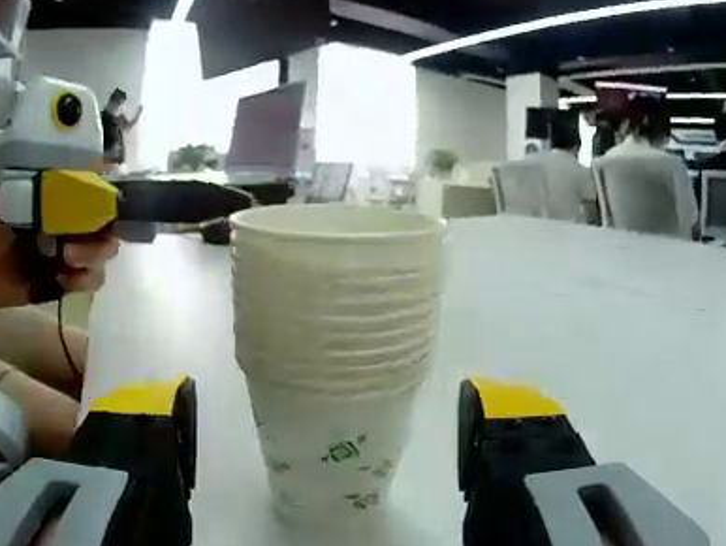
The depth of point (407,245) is 112 mm.
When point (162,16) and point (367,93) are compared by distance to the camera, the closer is point (162,16).
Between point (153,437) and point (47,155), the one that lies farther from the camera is point (47,155).
